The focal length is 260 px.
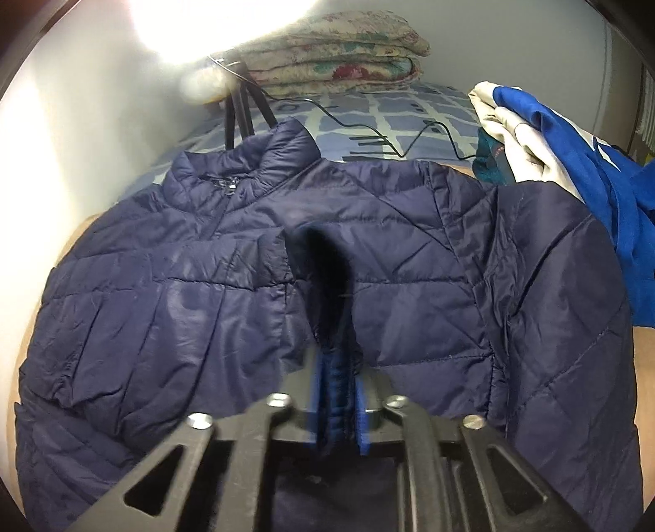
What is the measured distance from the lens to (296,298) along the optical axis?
171mm

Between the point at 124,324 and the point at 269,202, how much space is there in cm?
17.9

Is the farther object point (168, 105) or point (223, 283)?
point (168, 105)

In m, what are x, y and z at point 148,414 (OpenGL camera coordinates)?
(-0.120, -0.097, -0.118)

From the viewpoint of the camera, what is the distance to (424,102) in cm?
57.3

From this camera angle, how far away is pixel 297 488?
94 mm

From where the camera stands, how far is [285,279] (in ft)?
0.596

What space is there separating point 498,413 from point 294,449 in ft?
0.384

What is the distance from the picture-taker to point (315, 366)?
0.097 metres

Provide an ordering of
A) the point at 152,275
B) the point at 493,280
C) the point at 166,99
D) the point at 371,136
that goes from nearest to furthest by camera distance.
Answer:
the point at 493,280 → the point at 152,275 → the point at 371,136 → the point at 166,99

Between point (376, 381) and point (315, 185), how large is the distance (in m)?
0.209

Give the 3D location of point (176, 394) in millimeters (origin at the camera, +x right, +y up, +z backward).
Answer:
(-97, -81, -129)

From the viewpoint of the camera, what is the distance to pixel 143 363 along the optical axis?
144mm

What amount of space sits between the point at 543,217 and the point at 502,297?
6.5cm

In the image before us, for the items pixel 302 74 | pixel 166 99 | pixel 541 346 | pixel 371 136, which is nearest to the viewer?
pixel 541 346

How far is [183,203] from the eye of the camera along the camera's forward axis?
0.264m

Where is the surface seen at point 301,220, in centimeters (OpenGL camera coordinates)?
(-2.2, 4.0, -22.0)

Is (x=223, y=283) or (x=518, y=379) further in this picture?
(x=223, y=283)

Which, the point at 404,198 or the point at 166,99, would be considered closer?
the point at 404,198

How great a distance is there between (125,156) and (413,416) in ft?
2.498

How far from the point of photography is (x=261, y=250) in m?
0.202

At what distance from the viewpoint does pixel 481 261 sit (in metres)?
0.172

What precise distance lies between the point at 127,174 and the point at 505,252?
0.773 m
